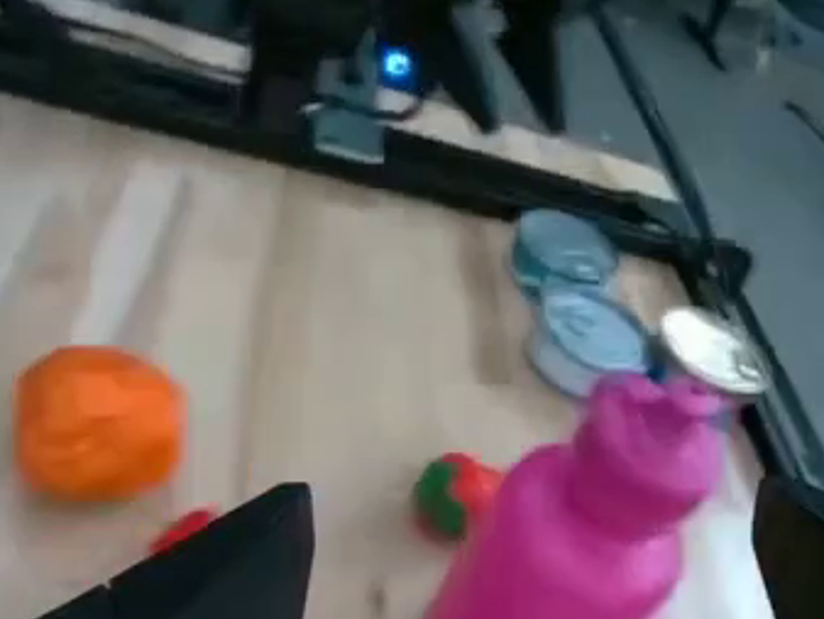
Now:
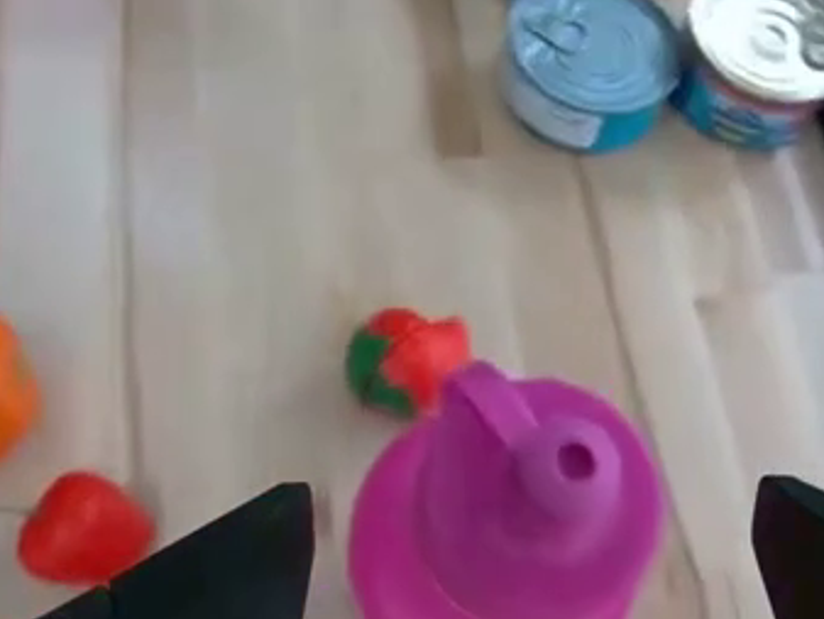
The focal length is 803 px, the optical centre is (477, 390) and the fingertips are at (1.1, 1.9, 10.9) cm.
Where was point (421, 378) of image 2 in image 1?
[478, 500]
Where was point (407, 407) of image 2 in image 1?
[461, 526]
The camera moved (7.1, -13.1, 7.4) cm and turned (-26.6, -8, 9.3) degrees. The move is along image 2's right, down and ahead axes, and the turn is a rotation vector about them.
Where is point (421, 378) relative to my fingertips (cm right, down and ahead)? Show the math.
Match in image 1: (478, 500)
Lens distortion: small
With the camera's turn undone = (478, 500) rotated by (26.6, 8, -9.3) degrees = (582, 105)
Parallax in y = 105 − 378 = -273 px
Pixels from centre = 105 − 390 = -285 px
Depth = (focal length × move down − pixels from centre × move ahead) ÷ parallax = (803 × (-13.1) − (-285) × 7.4) ÷ (-273) = (-10519.3 − (-2109)) ÷ (-273) = -8410.3 ÷ (-273) = 30.8 cm
Right of the camera = (x − centre x) × depth ÷ focal length = (421 − 477) × 30.8 ÷ 803 = -2.1 cm
Down from the camera = (y − centre y) × depth ÷ focal length = (378 − 390) × 30.8 ÷ 803 = -0.5 cm
Offset = (right, down, depth) − fingertips = (-2.1, -0.5, 30.8) − (1.1, 1.9, 10.9) = (-3.2, -2.4, 19.9) cm
Would closing now pinch that exact spot? no
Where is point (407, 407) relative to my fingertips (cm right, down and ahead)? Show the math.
Match in image 1: (461, 526)
Lens distortion: small
With the camera's turn undone = (461, 526) rotated by (26.6, 8, -9.3) degrees = (568, 137)
Parallax in y = 137 − 407 = -270 px
Pixels from centre = 137 − 390 = -253 px
Depth = (focal length × move down − pixels from centre × move ahead) ÷ parallax = (803 × (-13.1) − (-253) × 7.4) ÷ (-270) = (-10519.3 − (-1872.2)) ÷ (-270) = -8647.1 ÷ (-270) = 32.0 cm
Right of the camera = (x − centre x) × depth ÷ focal length = (407 − 477) × 32.0 ÷ 803 = -2.8 cm
Down from the camera = (y − centre y) × depth ÷ focal length = (407 − 390) × 32.0 ÷ 803 = 0.7 cm
Offset = (right, down, depth) − fingertips = (-2.8, 0.7, 32.0) − (1.1, 1.9, 10.9) = (-3.9, -1.2, 21.1) cm
Would closing now pinch that exact spot? no
